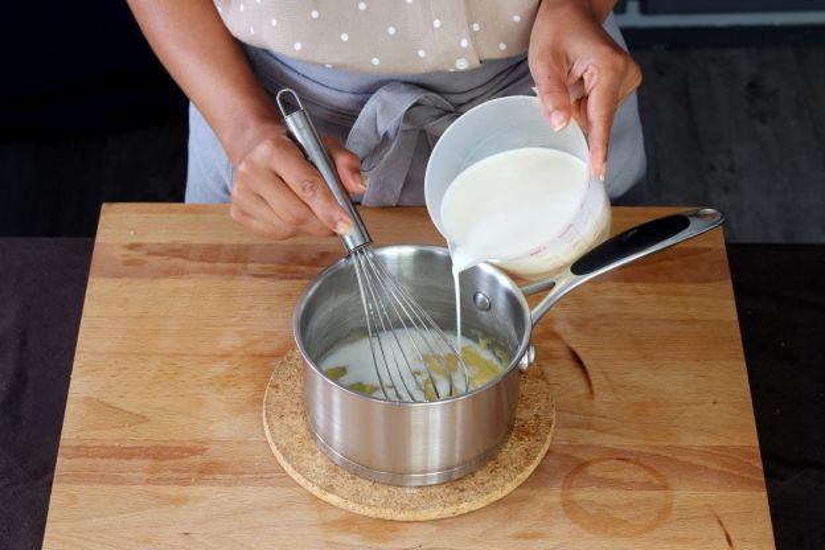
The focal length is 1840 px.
Q1. How far would I have to move to get from the round cork mat at (403, 497) to the saucepan rim at (411, 403) in a straight line?
A1. About 0.10 m.

Q2. How wide do my fingers need to spread to hold the clear plastic measuring jug at (507, 138)?
A2. About 0.12 m.

Q3. Which is closer to where the photo was taken from, the grey apron at (397, 123) or the saucepan rim at (411, 403)?
A3. The saucepan rim.

Q4. Is the stainless steel saucepan at (484, 316)'s width under 0.091 m? Reply YES or NO.
A4. NO.

Q5. The stainless steel saucepan at (484, 316) is bigger or the saucepan rim at (411, 403) is bigger?
A5. The stainless steel saucepan.

